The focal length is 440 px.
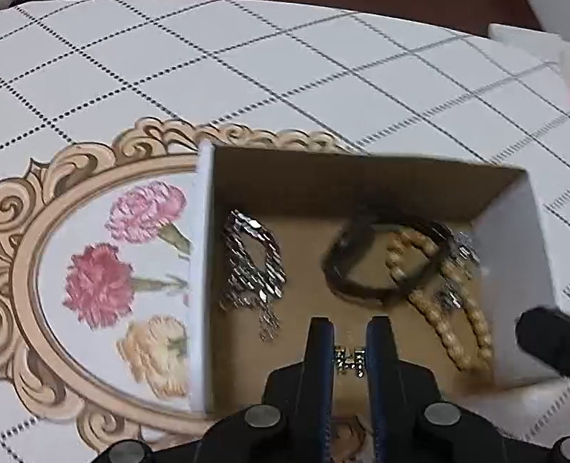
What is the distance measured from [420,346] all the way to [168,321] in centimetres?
14.3

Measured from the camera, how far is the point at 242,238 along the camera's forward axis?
0.249 meters

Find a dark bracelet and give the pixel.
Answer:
(371,258)

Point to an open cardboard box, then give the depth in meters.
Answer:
[525,230], 0.215 meters

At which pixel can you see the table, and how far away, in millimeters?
(271, 64), 302 millimeters

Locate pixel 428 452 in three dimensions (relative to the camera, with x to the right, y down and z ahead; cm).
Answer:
(2.6, 4.3, 7.4)

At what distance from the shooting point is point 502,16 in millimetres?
1071

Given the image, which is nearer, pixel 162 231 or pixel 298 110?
pixel 162 231

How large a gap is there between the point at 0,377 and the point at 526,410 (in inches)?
12.50

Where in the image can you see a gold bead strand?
[461, 330]

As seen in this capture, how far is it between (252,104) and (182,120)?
0.048m

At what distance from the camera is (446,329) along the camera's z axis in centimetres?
24.1

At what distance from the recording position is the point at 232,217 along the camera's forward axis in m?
0.251

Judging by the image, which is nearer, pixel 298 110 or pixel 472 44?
pixel 298 110

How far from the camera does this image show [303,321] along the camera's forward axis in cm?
23.9

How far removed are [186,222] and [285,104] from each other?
0.349 ft

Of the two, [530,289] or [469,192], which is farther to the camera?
[469,192]

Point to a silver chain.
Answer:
[253, 269]

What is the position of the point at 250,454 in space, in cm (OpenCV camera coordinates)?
(-0.7, 4.0, 7.2)

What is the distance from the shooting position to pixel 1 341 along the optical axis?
8.27 inches

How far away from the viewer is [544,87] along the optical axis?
0.343m

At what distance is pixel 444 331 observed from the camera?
242mm
